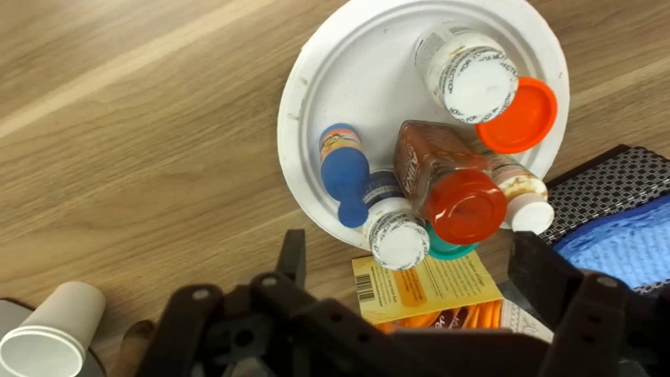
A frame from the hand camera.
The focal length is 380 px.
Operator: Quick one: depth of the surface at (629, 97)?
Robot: Around 307 millimetres.
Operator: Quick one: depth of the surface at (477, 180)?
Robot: Around 214 millimetres.
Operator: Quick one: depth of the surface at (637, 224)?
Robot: Around 271 millimetres.
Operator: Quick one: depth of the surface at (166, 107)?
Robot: Around 284 millimetres.
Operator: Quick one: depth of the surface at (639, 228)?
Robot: Around 269 millimetres.
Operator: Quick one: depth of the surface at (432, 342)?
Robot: Around 92 millimetres.
